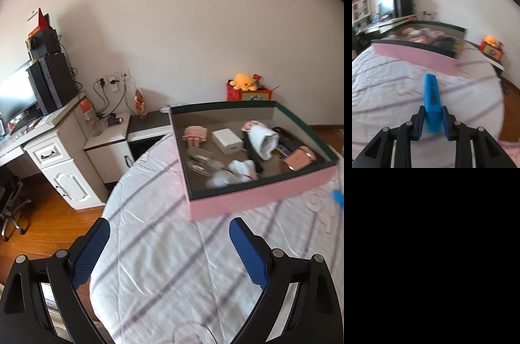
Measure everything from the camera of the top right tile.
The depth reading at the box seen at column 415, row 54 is 6.0 inches.
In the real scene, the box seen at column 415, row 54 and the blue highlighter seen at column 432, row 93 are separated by 3.5 inches, point to point.
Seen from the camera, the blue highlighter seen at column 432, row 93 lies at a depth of 4.9 inches.
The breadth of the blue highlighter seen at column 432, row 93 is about 0.9 inches.
